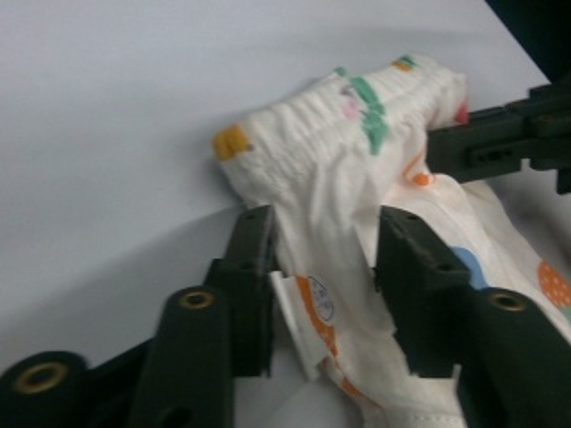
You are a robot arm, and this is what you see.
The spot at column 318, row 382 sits 0.096 m from the camera.
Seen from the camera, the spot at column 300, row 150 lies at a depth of 0.104 m.
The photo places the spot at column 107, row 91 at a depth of 0.117 m.
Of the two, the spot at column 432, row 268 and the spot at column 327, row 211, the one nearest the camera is the spot at column 432, row 268.
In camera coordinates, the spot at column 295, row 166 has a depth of 0.103 m.
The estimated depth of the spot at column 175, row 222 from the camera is 0.107 m.
